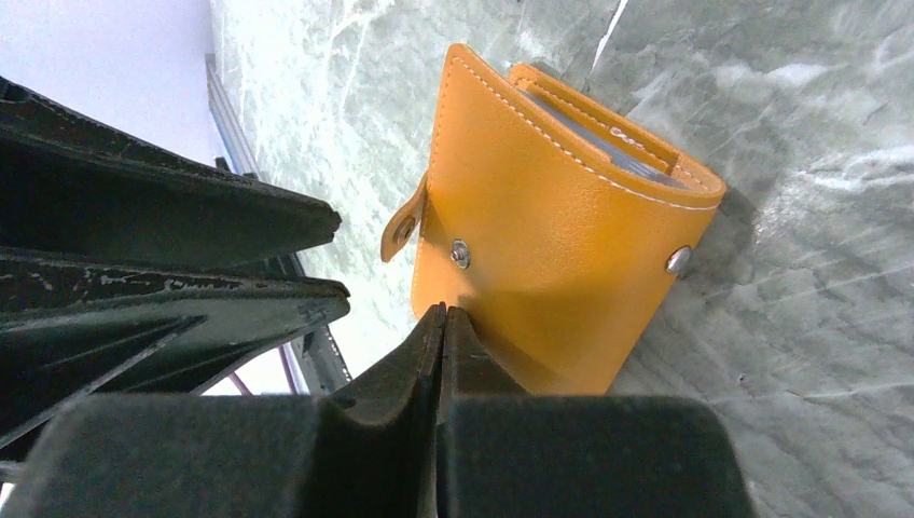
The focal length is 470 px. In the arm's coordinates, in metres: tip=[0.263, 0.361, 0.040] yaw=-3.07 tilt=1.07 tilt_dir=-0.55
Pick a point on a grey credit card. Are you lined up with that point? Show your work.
Grey credit card: at (652, 175)
Going straight down, the gripper lands at: (516, 295)
Error right in the picture ~ 0.057 m
Error up in the picture ~ 0.051 m
Picture right, in the arm's axes = (cos(yaw), sin(yaw)) = (cos(-3.07), sin(-3.07)) = (-0.997, -0.072)
Picture up, in the arm's axes = (-sin(yaw), cos(yaw)) = (0.072, -0.997)
Move = error right * picture right + error up * picture up = 0.057 * (-0.997, -0.072) + 0.051 * (0.072, -0.997) = (-0.053, -0.055) m
Target = tip + move = (0.263, 0.361) + (-0.053, -0.055) = (0.210, 0.306) m
Distance to move = sqrt((-0.053)**2 + (-0.055)**2) = 0.076 m
Lined up (within 0.02 m)? 0.076 >= 0.02, so no
